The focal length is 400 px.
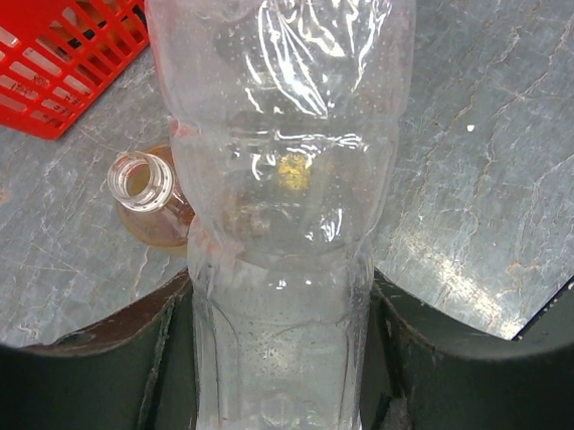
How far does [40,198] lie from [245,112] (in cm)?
36.5

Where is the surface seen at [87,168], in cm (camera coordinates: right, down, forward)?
(-20.4, -4.8, 40.0)

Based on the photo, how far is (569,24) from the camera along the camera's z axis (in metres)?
0.375

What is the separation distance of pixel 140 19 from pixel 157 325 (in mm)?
380

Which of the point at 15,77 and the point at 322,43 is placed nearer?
the point at 322,43

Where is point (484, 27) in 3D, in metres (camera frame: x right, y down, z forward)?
(0.194, -0.185, 0.383)

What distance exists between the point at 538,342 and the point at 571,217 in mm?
113

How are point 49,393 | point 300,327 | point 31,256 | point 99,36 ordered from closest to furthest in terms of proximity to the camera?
point 49,393, point 300,327, point 99,36, point 31,256

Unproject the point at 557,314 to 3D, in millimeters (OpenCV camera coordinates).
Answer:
(228, 84, 330)

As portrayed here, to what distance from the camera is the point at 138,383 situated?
7.3 cm

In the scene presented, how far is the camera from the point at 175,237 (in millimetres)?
227

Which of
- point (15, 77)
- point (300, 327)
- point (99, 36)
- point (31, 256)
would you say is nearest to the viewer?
point (300, 327)

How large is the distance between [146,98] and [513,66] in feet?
1.198

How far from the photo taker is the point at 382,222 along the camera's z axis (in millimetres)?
359

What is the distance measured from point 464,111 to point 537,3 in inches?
5.32

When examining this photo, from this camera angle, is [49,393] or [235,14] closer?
[49,393]

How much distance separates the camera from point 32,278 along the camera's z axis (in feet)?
1.261

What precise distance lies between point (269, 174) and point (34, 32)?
286 millimetres

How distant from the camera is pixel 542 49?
373mm

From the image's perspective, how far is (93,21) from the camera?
13.22 inches

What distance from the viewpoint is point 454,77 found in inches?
14.84

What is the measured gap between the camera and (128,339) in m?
0.073
